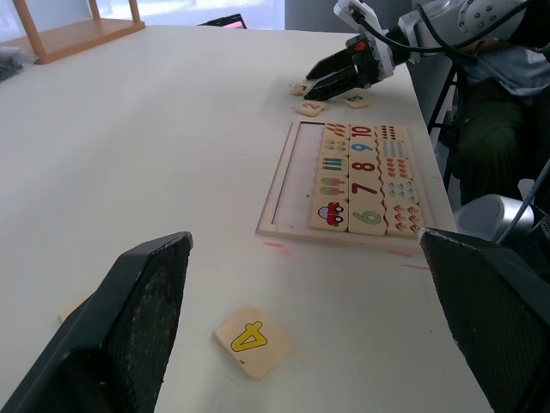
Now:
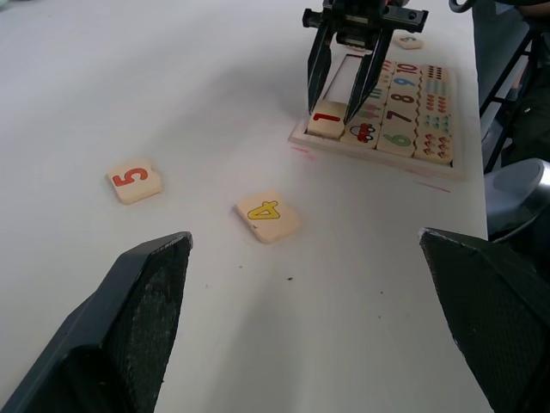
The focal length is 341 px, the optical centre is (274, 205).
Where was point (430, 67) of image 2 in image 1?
[383, 127]
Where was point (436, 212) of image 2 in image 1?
[423, 297]
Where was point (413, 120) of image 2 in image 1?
[379, 191]
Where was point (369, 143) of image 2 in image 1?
[340, 225]
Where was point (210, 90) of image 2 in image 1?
[166, 183]
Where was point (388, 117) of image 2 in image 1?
[354, 191]
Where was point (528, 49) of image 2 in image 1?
[455, 79]
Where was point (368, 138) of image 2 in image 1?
[338, 220]
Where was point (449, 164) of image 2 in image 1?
hidden
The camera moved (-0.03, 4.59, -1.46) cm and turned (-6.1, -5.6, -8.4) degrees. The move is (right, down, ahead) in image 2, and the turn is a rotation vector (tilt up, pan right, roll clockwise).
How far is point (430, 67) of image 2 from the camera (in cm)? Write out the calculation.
Match in image 1: (383, 127)
Lens distortion: small
With the camera's turn undone = (383, 127) rotated by (6.1, 5.6, 8.4) degrees = (439, 105)
Shift in y = 105 - 67 = 38 px
Pixels from centre = 105 - 205 = -100 px
Depth = (focal length * move down - pixels from centre * move ahead) / shift = (341 * 4.59 - (-100) * (-1.46)) / 38 = (1565.19 - 146) / 38 = 1419.19 / 38 = 37.3 cm
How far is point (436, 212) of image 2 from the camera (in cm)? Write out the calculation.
Match in image 1: (423, 297)
Lens distortion: small
With the camera's turn undone = (423, 297) rotated by (6.1, 5.6, 8.4) degrees = (447, 286)
Shift in y = 286 - 212 = 74 px
Pixels from centre = 286 - 205 = 81 px
Depth = (focal length * move down - pixels from centre * move ahead) / shift = (341 * 4.59 - 81 * (-1.46)) / 74 = (1565.19 - (-118.26)) / 74 = 1683.45 / 74 = 22.7 cm
